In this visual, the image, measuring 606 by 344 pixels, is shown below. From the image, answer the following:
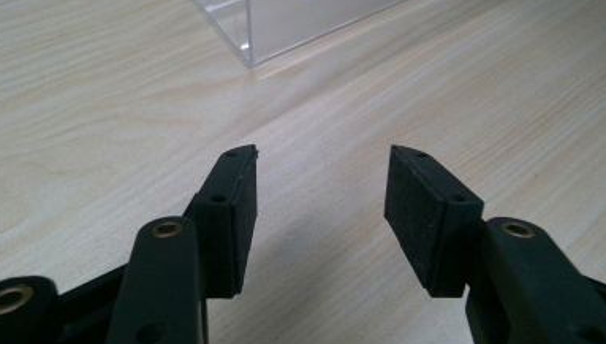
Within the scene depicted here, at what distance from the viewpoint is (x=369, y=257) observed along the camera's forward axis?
128mm

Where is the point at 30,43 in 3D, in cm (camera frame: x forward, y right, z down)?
(16.6, -13.3, -6.3)

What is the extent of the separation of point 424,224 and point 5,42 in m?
0.207

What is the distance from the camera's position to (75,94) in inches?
6.05

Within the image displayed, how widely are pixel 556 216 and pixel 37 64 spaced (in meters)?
0.242

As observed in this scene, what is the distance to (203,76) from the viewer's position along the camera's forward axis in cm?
16.5

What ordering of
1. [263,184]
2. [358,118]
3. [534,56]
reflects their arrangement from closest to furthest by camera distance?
[263,184] < [358,118] < [534,56]

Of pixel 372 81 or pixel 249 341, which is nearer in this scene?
pixel 249 341

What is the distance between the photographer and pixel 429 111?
0.166 m

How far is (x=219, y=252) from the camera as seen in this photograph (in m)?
0.070

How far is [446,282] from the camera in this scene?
0.072 metres

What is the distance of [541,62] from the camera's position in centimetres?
19.0

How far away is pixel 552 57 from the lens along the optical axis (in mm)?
193

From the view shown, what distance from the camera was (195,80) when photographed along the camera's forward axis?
0.163 metres

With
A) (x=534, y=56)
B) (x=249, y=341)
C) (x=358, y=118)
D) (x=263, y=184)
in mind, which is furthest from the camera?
(x=534, y=56)

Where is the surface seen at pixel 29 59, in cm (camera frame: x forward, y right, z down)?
(16.1, -13.0, -5.3)

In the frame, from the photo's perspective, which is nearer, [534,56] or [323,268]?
[323,268]

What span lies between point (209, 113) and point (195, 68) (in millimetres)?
29

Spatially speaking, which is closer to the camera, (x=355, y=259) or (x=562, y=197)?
(x=355, y=259)

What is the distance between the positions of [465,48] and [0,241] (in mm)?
229

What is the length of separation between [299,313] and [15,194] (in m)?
0.116

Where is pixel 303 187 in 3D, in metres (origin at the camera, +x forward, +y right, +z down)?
(0.140, 0.000, 0.006)
